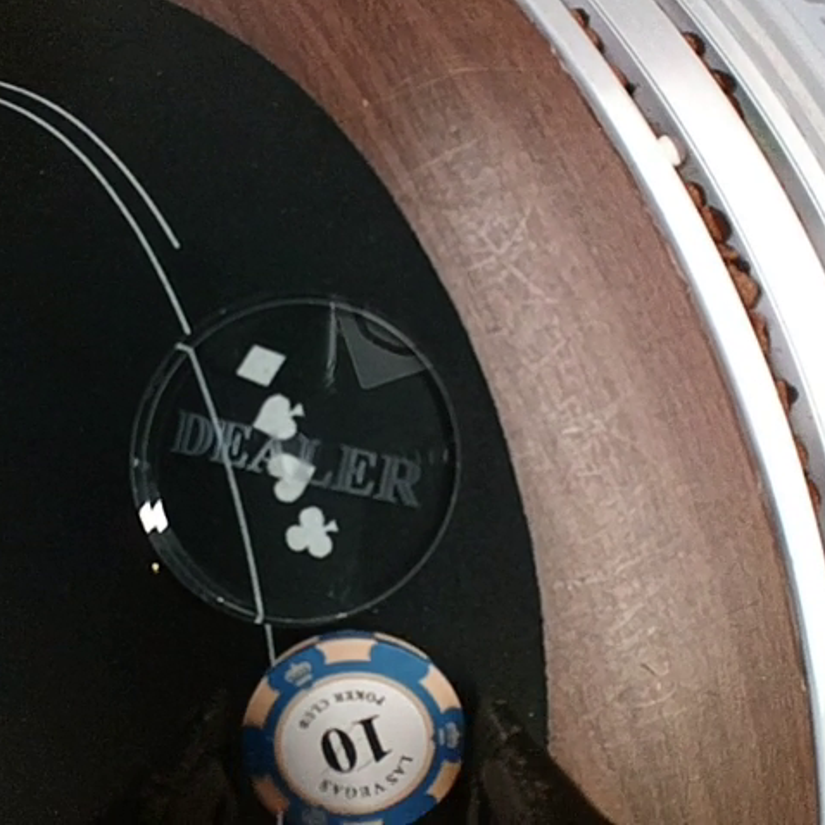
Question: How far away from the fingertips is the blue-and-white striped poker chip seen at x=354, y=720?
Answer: 0.8 centimetres

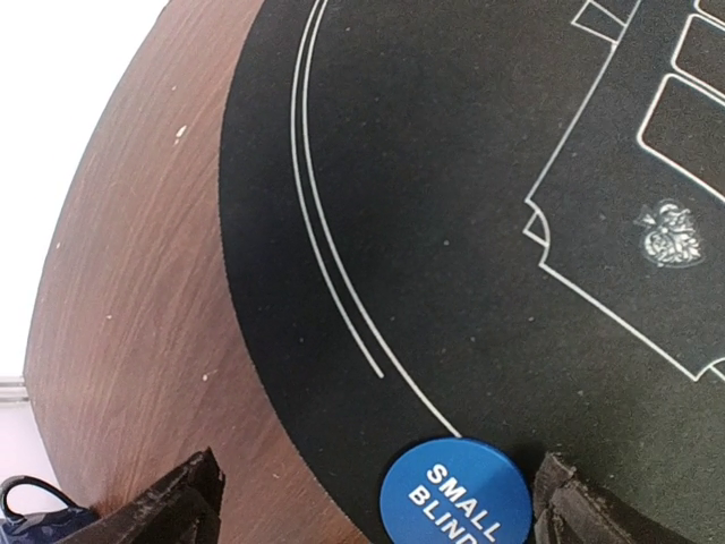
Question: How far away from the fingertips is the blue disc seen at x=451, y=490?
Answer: 2.5 centimetres

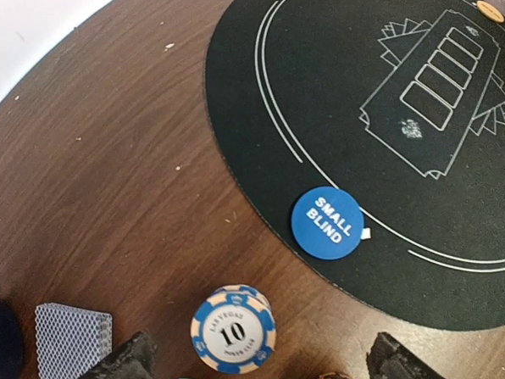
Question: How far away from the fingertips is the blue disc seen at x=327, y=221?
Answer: 10.8 centimetres

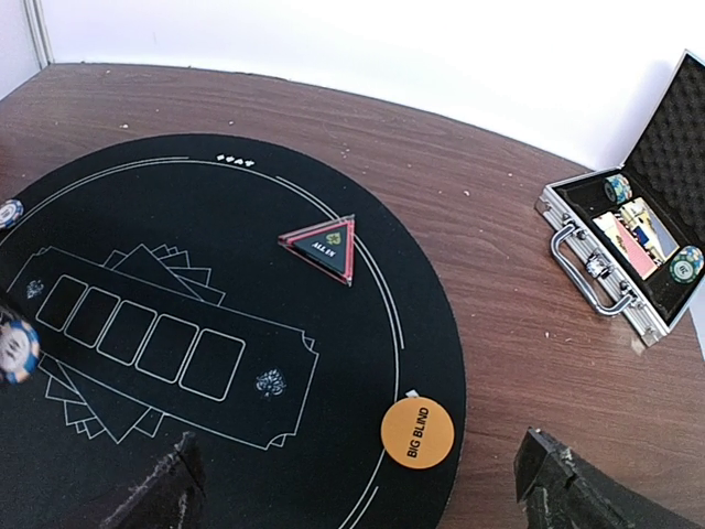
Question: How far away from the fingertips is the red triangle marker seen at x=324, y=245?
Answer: 21.9 centimetres

